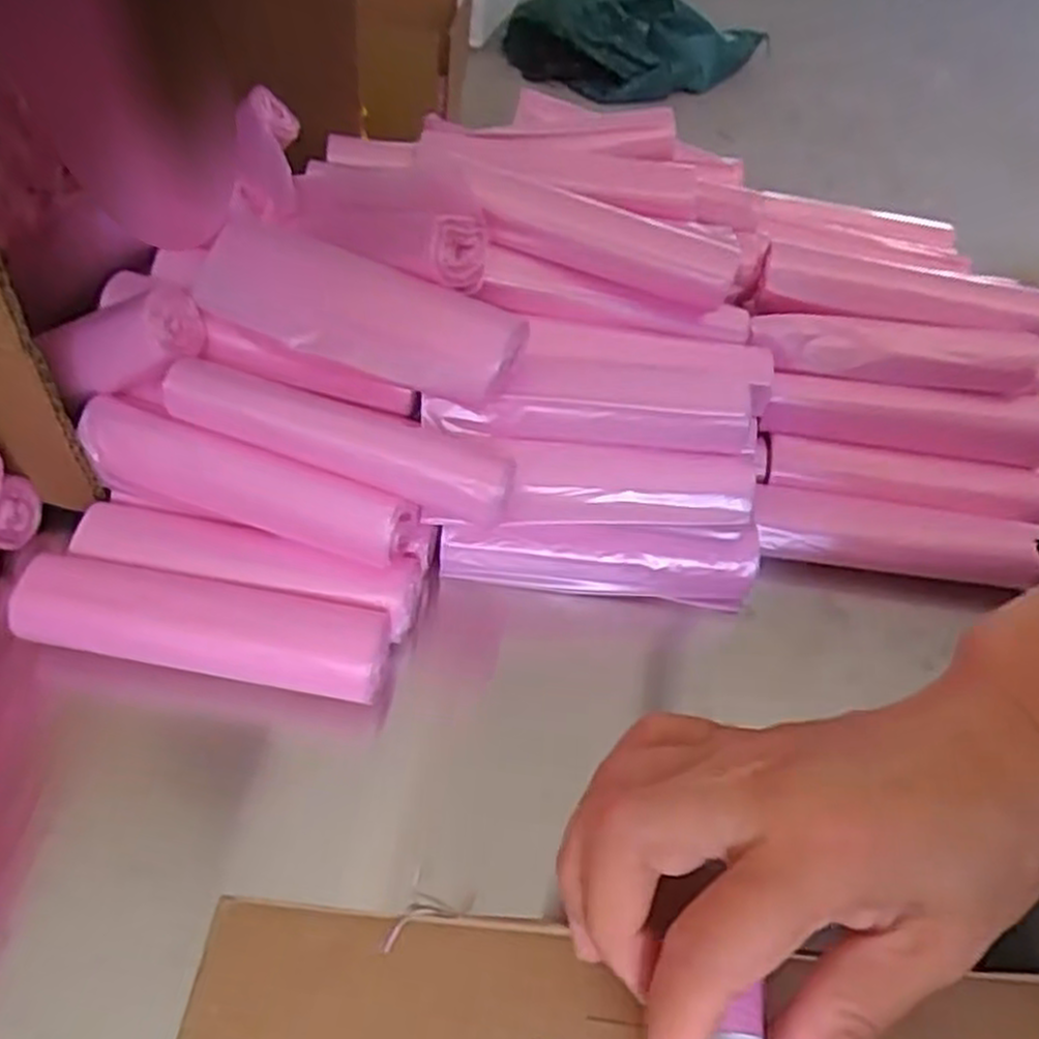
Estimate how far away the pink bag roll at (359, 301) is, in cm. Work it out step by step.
Opposite edges: (203, 258), (510, 371)
Physical size ≈ 12.1 cm
Apparent size = √((510 − 203)² + (371 − 258)²) = 327 px
Focal length ≈ 830 px
Distance from the camera = focal length × physical size / apparent size = 830 × 12.1 / 327 = 30.7 cm
